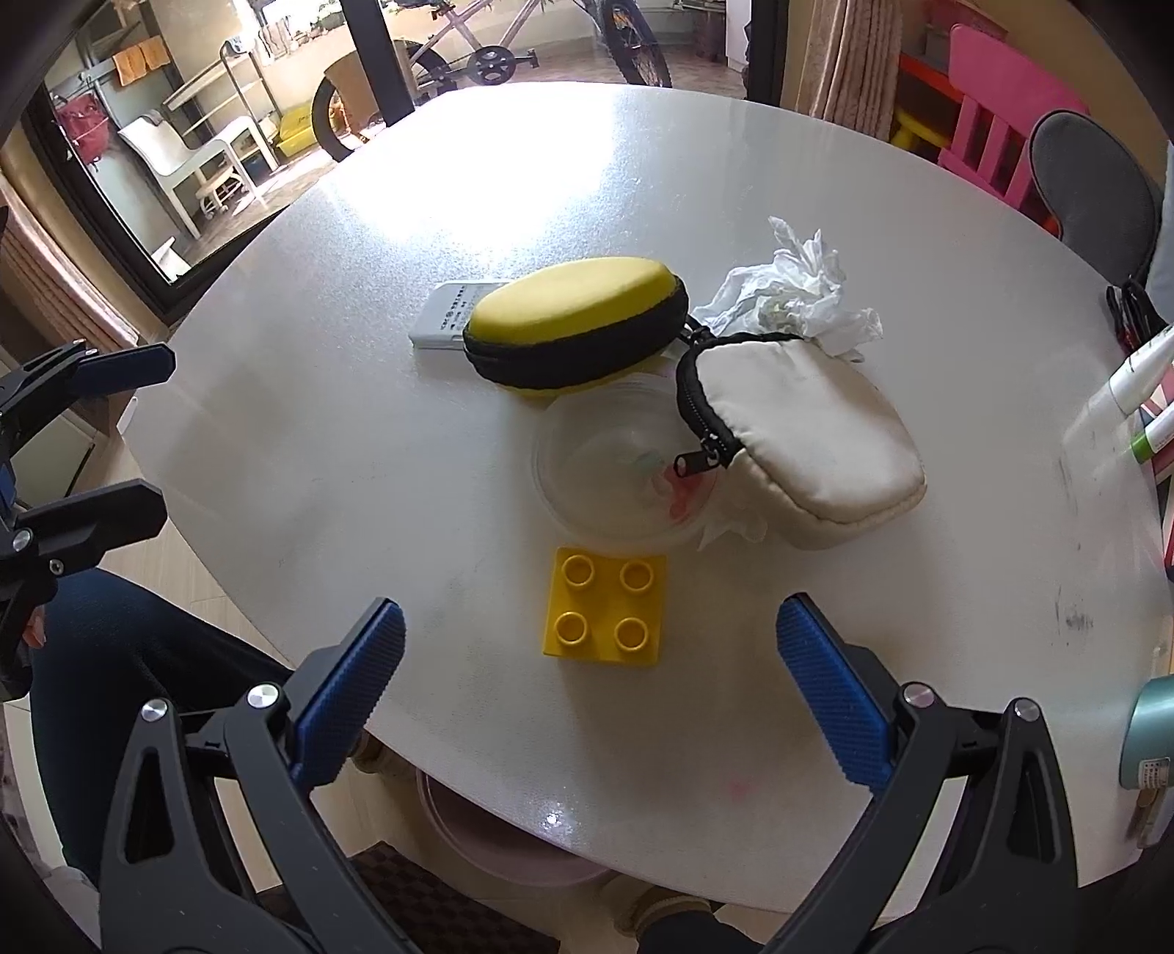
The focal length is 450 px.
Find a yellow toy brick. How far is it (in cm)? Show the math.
Location: (605, 607)
Edge pixels: (549, 600), (662, 612)
Apparent size = sqrt((662 - 549)**2 + (612 - 600)**2) = 114 px
True size ~ 3.1 cm
Depth = focal length * true size / apparent size = 450 * 3.1 / 114 = 12.2 cm
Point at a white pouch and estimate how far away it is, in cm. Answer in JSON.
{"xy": [797, 425], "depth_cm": 11.8}
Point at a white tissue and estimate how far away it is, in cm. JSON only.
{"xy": [797, 293], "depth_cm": 14.7}
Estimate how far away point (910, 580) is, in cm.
12.7
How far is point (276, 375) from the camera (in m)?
0.206
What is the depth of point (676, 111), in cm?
29.3
